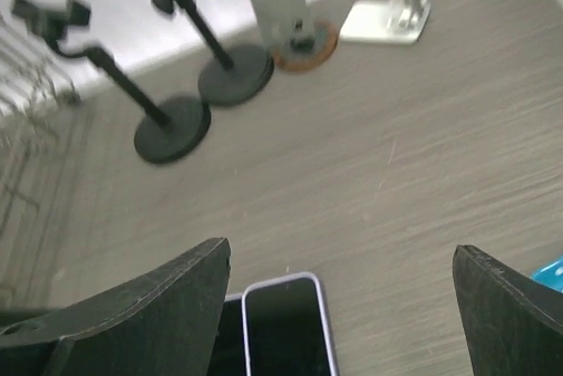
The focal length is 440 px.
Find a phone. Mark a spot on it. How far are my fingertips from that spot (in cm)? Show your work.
Where the fingertips would meet: at (339, 254), depth ≈ 14.9 cm
Phone: at (292, 375), depth ≈ 37.2 cm
Ahead = object depth - fingertip depth = 37.2 - 14.9 = 22.3 cm
Right of the fingertips ≈ -4.4 cm
Down from the fingertips ≈ 13.1 cm
Distance = sqrt(ahead^2 + right^2 + down^2) = sqrt(22.3^2 + (-4.4)^2 + 13.1^2) = 26.2 cm
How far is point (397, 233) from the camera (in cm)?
41.9
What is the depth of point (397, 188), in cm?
44.4
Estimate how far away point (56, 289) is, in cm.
51.5
